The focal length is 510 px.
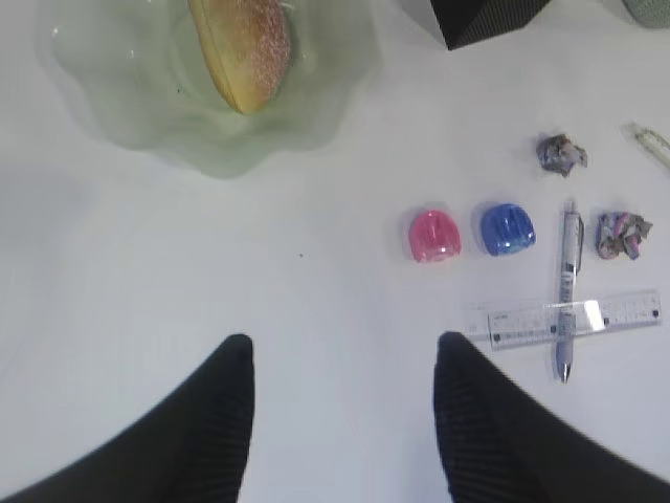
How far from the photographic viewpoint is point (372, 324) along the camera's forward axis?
40.0 cm

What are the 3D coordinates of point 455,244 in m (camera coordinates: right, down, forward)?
(0.093, 0.008, 0.398)

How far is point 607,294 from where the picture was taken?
425 millimetres

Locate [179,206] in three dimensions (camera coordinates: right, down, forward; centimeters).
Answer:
(-11.8, -2.1, 39.0)

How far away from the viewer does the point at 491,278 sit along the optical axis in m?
0.415

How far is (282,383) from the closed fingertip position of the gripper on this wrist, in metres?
0.282

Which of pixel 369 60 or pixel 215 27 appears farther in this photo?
pixel 369 60

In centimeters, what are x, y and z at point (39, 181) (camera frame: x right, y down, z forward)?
(-21.7, -3.8, 38.0)

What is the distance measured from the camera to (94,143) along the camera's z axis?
1.271 feet

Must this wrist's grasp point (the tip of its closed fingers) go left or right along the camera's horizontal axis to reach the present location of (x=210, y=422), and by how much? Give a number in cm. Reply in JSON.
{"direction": "left", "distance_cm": 2.3}

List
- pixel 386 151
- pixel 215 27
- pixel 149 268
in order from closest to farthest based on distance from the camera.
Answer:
pixel 215 27
pixel 149 268
pixel 386 151

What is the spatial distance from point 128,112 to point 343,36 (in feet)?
0.586

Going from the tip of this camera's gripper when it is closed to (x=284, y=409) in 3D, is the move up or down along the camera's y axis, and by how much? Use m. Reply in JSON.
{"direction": "down", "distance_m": 0.099}

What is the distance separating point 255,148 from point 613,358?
0.334 meters

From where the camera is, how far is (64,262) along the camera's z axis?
1.236ft

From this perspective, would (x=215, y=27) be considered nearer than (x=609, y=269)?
Yes

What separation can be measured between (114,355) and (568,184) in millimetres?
380

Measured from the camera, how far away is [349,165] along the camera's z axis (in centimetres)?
41.0

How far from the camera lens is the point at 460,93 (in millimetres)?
427

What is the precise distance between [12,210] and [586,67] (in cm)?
46.9

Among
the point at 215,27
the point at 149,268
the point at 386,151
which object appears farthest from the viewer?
the point at 386,151

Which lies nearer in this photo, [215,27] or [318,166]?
[215,27]

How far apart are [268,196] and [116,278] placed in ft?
0.414

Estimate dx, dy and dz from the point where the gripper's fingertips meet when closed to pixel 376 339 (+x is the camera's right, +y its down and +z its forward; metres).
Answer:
(0.029, 0.049, 0.279)

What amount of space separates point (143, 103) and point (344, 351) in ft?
0.796

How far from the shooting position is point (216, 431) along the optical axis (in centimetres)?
8.8

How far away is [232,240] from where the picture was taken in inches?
15.45
